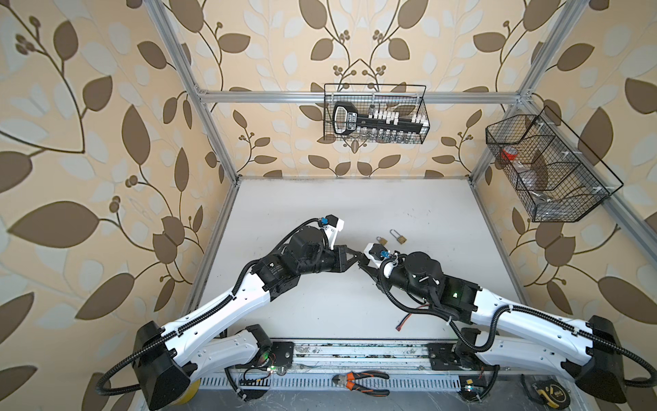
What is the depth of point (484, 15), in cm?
76.0
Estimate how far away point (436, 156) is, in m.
1.166
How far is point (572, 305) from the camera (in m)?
0.748
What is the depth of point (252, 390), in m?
0.702
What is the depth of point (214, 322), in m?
0.440
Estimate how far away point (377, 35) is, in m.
0.799
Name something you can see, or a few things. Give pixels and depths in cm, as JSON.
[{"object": "brass padlock long shackle", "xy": [401, 239], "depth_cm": 100.6}, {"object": "orange black pliers", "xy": [347, 380], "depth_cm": 70.7}, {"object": "red black wire", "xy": [398, 328], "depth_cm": 80.5}, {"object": "aluminium base rail", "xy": [403, 364], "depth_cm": 73.9}, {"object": "socket set black holder", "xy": [384, 122], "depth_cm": 83.9}, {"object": "yellow black tape measure", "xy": [554, 394], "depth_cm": 66.5}]
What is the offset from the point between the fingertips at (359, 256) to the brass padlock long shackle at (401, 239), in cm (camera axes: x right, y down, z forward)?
19.2, -0.3, 30.3
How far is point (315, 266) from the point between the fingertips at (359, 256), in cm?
15.5
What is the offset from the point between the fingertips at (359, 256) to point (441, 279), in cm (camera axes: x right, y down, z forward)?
16.9, 2.3, -14.4
